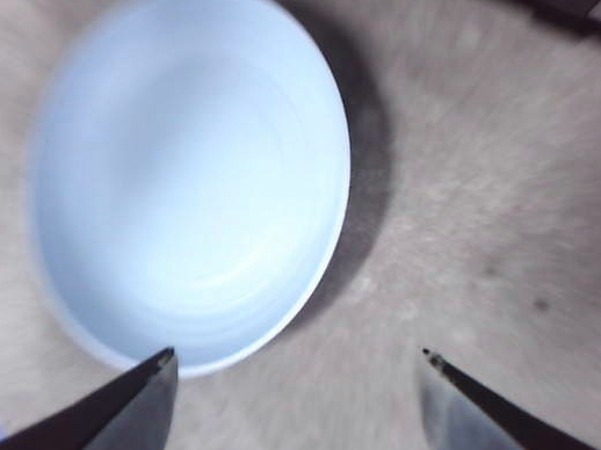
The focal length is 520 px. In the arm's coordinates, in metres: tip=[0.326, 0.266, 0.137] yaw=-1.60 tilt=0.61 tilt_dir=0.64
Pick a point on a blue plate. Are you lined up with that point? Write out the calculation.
Blue plate: pixel (186, 169)
Where the gripper would land if lowered straight down: (403, 339)
Offset right in the picture ≈ -0.121 m
Offset up in the picture ≈ 0.091 m
Picture right, in the arm's axes = (cos(yaw), sin(yaw)) = (cos(-1.60), sin(-1.60)) = (-0.029, -1.000)
Picture up, in the arm's axes = (-sin(yaw), cos(yaw)) = (1.000, -0.029)
Move = offset right * picture right + offset up * picture up = -0.121 * (-0.029, -1.000) + 0.091 * (1.000, -0.029) = (0.095, 0.118) m
Target = tip + move = (0.326, 0.266) + (0.095, 0.118) = (0.421, 0.384) m
Distance to move = sqrt(0.095^2 + 0.118^2) = 0.151 m
Lined up (within 0.02 m)? 0.151 >= 0.02, so no
